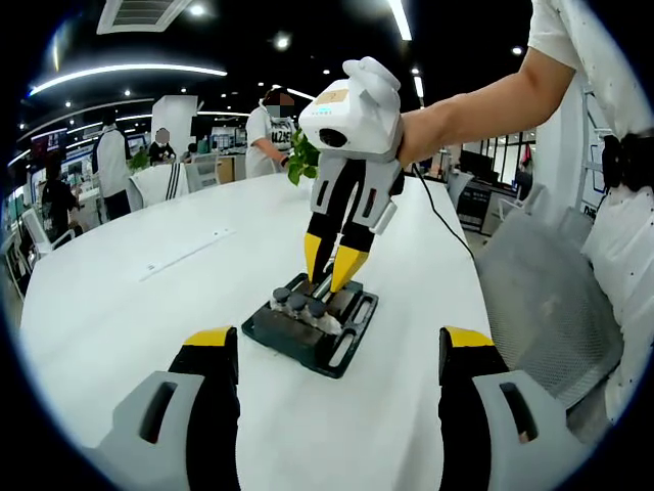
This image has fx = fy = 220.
Depth reading at the spot at (414, 357)? Answer in inches. Leave out the unit. 8.6
Calculate the distance from the spot at (414, 357) to the spot at (432, 134). Answer in inches. Leave out the unit. 9.8
Given the spot at (356, 147) and the spot at (261, 365), return the one closer to the camera. spot at (356, 147)
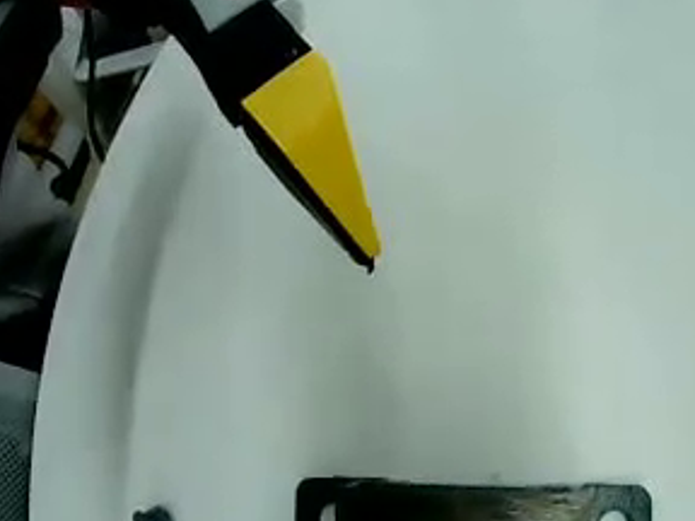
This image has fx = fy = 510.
Depth reading at the spot at (76, 478)? Answer in inches. Leave out the unit. 9.2
Calculate the distance from the spot at (76, 478) to the spot at (609, 411). Answer in inches. Leave out the unit. 10.5
Given the spot at (609, 411) and the spot at (129, 56), return the one closer to the camera. spot at (609, 411)
